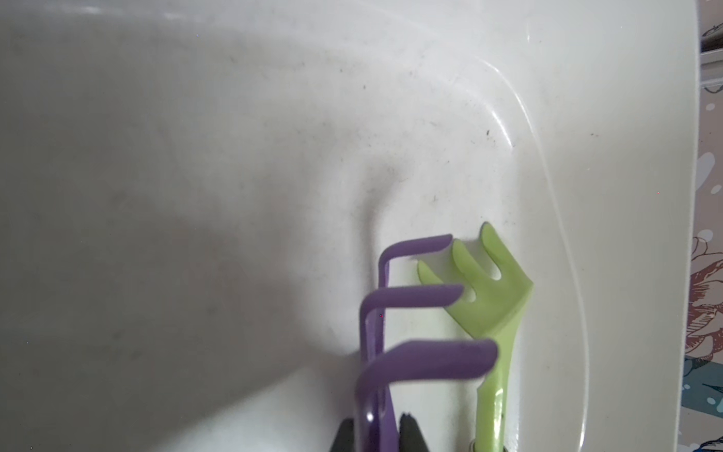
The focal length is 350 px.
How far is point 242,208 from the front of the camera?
0.094 m

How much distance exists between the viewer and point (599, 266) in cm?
17.3

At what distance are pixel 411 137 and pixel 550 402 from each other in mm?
171

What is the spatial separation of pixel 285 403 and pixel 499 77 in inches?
5.91

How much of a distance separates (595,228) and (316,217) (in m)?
0.147

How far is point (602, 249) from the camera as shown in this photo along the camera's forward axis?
0.559 feet

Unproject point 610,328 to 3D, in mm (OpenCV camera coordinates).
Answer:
(131, 50, 174)

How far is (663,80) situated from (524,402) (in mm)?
173

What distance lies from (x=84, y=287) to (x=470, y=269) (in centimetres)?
13.4

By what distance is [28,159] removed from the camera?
0.068 metres

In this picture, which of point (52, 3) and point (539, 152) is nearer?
point (52, 3)

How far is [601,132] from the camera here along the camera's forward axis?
0.159 meters

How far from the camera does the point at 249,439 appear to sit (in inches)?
3.88

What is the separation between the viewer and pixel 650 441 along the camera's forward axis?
169 millimetres

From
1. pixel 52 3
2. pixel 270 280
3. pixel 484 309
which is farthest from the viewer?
pixel 484 309

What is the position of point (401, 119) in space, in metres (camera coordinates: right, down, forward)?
(0.015, -0.037, 0.131)

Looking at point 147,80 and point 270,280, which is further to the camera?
point 270,280

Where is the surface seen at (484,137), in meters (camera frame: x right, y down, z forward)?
(0.062, -0.041, 0.173)

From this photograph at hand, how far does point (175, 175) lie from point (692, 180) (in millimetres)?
196

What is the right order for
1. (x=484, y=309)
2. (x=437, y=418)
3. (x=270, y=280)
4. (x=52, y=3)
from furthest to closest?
1. (x=437, y=418)
2. (x=484, y=309)
3. (x=270, y=280)
4. (x=52, y=3)

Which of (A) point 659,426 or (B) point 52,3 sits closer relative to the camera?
(B) point 52,3

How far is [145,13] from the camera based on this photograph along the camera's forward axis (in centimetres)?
7.6

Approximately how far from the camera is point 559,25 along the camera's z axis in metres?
0.124
